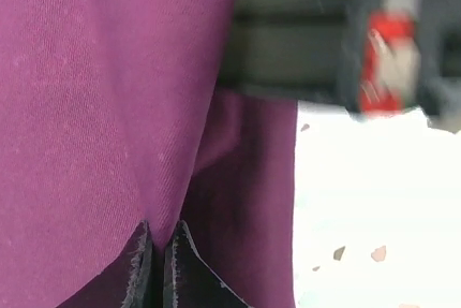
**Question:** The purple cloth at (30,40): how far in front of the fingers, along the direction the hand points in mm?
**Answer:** 82 millimeters

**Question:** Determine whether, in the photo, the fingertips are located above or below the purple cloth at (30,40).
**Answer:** below

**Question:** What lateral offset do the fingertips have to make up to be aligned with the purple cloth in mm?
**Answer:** left by 62 millimeters

